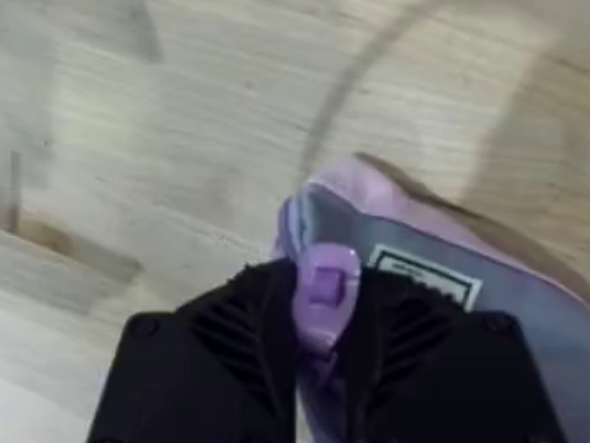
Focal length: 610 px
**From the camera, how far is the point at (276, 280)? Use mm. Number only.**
180

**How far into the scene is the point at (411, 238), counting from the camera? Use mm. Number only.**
218

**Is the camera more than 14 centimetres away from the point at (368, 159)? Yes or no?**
yes

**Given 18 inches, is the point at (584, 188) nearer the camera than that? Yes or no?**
yes

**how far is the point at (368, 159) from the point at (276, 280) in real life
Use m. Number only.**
0.098

